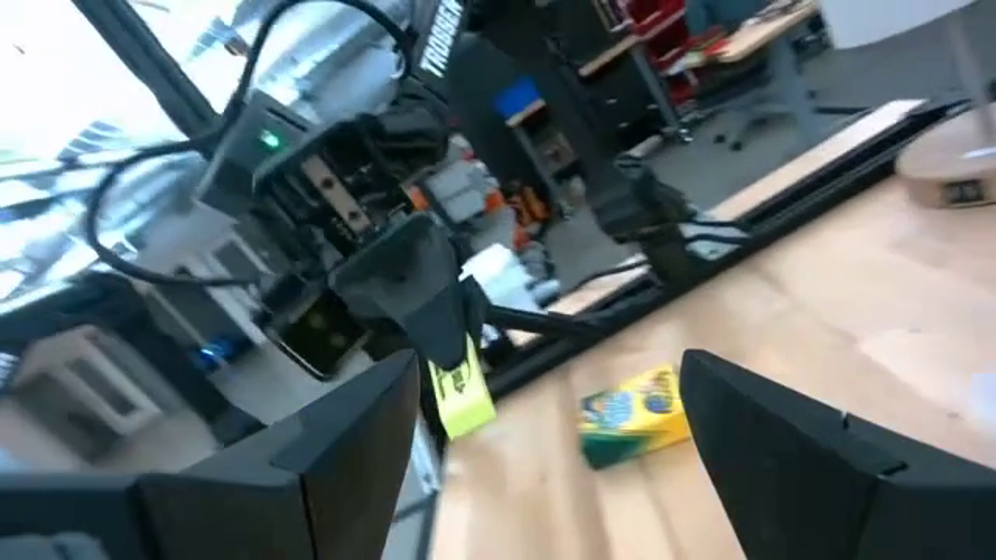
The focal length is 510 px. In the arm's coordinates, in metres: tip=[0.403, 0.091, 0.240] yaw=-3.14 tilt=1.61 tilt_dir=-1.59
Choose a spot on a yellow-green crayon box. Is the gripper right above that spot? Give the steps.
Yellow-green crayon box: at (634, 422)
Going straight down, the gripper lands: below the image
Error right in the image ≈ -0.028 m
Error up in the image ≈ 0.270 m
Image right, in the arm's axes = (cos(yaw), sin(yaw)) = (cos(-3.14), sin(-3.14)) = (-1.000, -0.002)
Image up, in the arm's axes = (-sin(yaw), cos(yaw)) = (0.002, -1.000)
Move = error right × image right + error up × image up = -0.028 × (-1.000, -0.002) + 0.270 × (0.002, -1.000) = (0.029, -0.270) m
Target = tip + move = (0.403, 0.091) + (0.029, -0.270) = (0.432, -0.179) m
Distance to move = √(0.029² + (-0.270)²) = 0.272 m
Lined up (within 0.02 m)? 0.272 ≥ 0.02, so no
